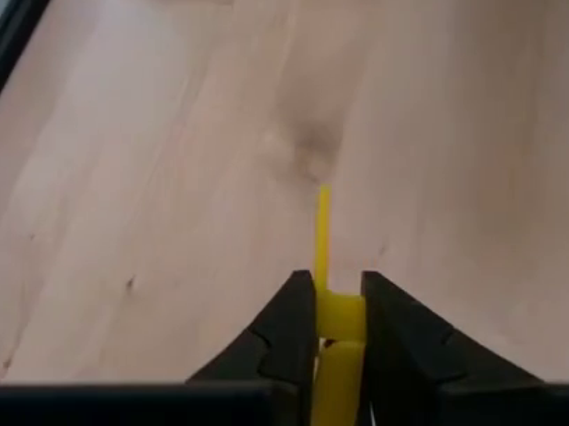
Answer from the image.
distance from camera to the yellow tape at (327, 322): 9.9 centimeters
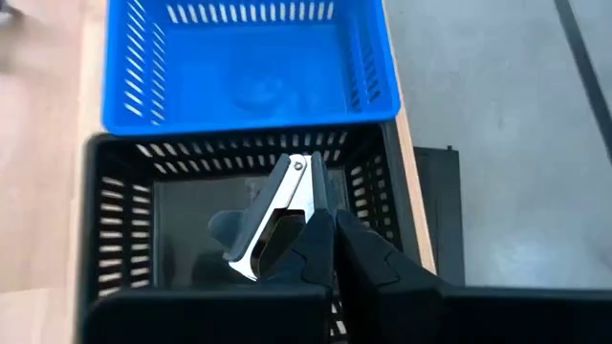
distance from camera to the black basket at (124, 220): 16.8 centimeters
